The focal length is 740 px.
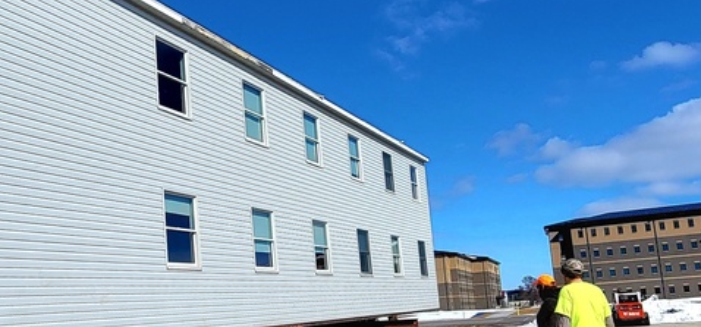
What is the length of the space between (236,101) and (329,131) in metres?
4.40

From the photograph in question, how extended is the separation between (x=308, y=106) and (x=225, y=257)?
5756 mm

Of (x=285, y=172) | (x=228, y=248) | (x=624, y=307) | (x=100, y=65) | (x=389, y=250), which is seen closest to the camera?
(x=100, y=65)

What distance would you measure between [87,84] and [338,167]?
8.98m

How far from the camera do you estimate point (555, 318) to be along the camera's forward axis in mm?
7003

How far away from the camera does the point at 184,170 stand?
40.8ft

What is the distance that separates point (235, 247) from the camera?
533 inches

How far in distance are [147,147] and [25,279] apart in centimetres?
338

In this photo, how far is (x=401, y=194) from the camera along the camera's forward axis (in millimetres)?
23145

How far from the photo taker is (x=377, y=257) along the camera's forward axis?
20.3m

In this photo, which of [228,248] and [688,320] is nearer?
[228,248]

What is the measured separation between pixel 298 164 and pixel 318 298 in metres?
3.05

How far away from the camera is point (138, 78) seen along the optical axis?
11.8m

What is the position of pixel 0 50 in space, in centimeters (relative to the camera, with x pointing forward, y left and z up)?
(928, 457, 148)

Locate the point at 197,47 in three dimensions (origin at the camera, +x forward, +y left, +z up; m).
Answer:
(13.66, 2.88, 2.15)

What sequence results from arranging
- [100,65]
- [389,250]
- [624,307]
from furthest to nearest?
[624,307] → [389,250] → [100,65]

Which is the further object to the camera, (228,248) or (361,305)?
(361,305)

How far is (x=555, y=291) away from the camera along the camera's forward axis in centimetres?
860

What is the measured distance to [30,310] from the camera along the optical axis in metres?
8.84

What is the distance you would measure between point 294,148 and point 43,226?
7.99m

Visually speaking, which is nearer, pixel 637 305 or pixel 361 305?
pixel 361 305

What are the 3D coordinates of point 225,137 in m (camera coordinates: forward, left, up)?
(13.95, 2.42, 0.50)

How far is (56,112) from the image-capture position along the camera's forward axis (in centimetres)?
999
